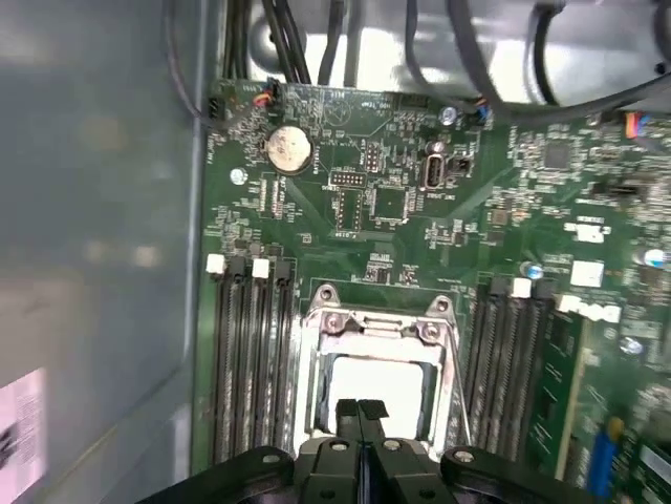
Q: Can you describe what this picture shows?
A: A black gripper is positioned over a computer motherboard inside a metal case, with a shiny processor in its socket, dark memory slots on both sides and black cables along the top.
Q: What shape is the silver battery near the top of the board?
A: It is round and flat, like a coin.
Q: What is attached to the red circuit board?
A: The large circuit board is green, not red, and it holds a processor socket, memory slots and a coin battery.
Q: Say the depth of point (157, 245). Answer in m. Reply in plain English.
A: The distance between the lens and point (157, 245) is 0.165 m.
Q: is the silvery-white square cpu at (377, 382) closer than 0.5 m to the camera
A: Yep
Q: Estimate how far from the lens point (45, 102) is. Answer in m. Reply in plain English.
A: From the viewpoint of this photo, point (45, 102) is 0.097 m away.
